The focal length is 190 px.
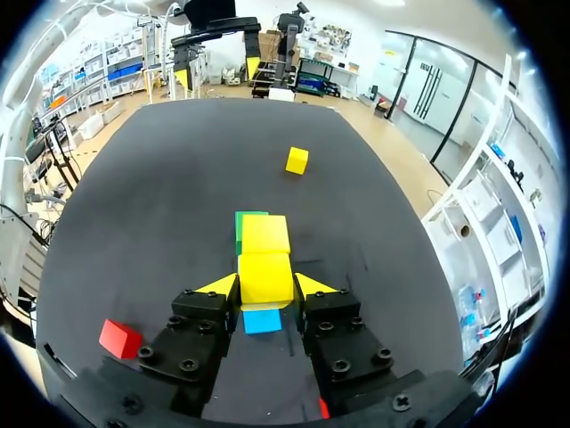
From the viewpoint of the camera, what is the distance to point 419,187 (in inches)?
70.53

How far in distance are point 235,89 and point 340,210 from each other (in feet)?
11.364

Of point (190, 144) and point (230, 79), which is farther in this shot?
point (230, 79)

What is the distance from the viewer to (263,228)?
0.398 ft

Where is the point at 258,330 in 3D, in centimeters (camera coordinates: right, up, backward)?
(-1.2, -10.0, -13.0)

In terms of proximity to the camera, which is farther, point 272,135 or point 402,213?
point 272,135

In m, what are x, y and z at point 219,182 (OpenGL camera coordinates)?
(-0.079, 0.037, -0.270)

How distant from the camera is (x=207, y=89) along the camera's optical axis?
281.9 centimetres

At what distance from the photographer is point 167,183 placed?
25.4 cm

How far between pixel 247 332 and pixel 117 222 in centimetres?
22.1

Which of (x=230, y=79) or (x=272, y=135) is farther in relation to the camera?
(x=230, y=79)

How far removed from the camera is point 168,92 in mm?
2534

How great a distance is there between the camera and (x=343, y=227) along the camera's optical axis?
0.249 metres

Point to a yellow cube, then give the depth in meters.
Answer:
(264, 272), 0.102 meters

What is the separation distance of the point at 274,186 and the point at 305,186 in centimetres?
4.9

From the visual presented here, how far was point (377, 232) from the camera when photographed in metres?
0.253

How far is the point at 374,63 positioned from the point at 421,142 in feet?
7.938

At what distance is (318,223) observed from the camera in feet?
0.813
